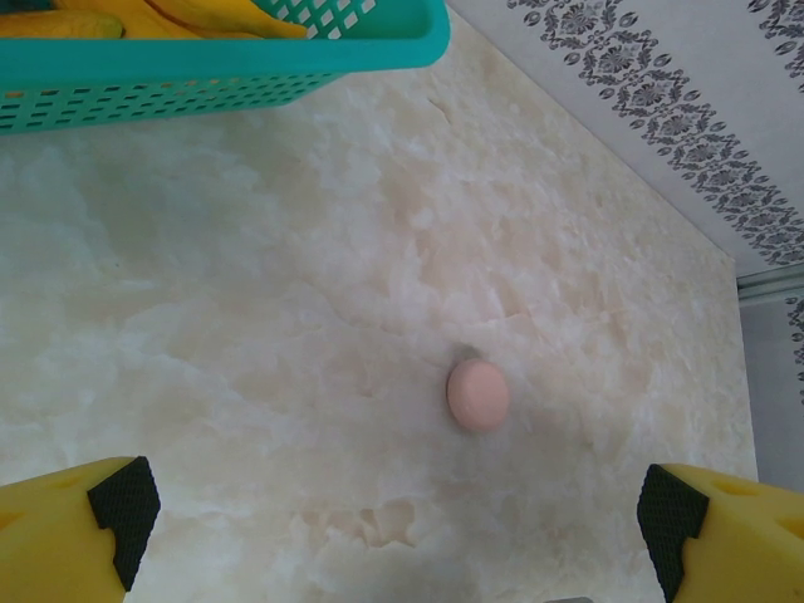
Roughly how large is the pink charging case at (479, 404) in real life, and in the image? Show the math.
Physical size: about 4.9 cm
Edge pixels: (472, 358), (484, 431)
Size in pixels = sqrt((484 - 472)^2 + (431 - 358)^2) = 74 px
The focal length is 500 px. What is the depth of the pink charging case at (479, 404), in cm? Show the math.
Depth = focal length * physical size / size in pixels = 500 * 4.9 / 74 = 33.1 cm
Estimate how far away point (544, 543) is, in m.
0.367
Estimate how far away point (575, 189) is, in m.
0.503
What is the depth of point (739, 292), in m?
0.784
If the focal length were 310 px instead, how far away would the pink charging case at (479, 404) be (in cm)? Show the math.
Depth = focal length * physical size / size in pixels = 310 * 4.9 / 74 = 20.5 cm
